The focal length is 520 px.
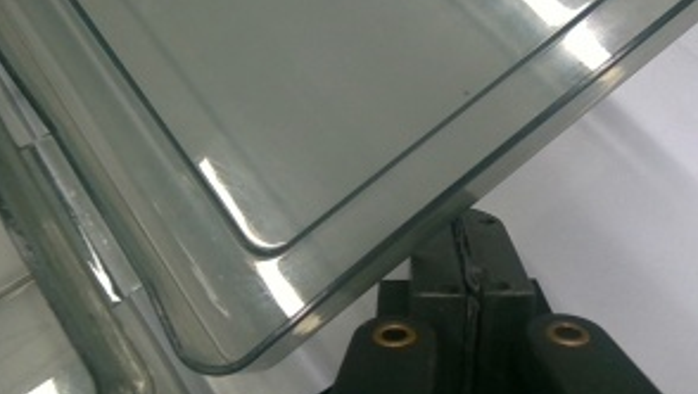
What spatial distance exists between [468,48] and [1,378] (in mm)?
121

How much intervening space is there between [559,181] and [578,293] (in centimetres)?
2.8

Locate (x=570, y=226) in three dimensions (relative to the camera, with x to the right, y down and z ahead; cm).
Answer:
(5.2, 0.7, 11.5)

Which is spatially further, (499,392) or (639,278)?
(639,278)

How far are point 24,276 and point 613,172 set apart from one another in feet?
0.409

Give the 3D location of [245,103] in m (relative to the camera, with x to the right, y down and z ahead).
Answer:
(-0.022, -0.020, 0.115)

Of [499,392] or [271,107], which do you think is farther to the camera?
[271,107]

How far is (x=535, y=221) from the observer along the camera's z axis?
0.379ft

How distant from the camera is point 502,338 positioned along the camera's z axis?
0.073 meters

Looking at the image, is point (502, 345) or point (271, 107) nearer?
point (502, 345)

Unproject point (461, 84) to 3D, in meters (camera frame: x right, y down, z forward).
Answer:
(0.026, -0.026, 0.118)

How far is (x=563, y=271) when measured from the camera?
0.110 metres

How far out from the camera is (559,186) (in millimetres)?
120

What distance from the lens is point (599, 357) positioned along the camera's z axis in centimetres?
6.0

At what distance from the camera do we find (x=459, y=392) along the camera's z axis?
0.075 metres

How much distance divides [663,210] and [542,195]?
0.030 metres

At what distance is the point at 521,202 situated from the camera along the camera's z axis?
4.64 inches

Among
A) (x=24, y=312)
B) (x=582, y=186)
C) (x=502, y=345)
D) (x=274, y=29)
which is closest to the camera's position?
(x=502, y=345)

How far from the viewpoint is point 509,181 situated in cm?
11.6

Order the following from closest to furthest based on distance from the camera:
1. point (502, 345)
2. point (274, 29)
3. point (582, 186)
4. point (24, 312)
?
1. point (502, 345)
2. point (24, 312)
3. point (582, 186)
4. point (274, 29)

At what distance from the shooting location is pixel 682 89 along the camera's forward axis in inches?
5.18

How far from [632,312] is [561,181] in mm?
34

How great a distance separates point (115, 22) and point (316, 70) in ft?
0.163
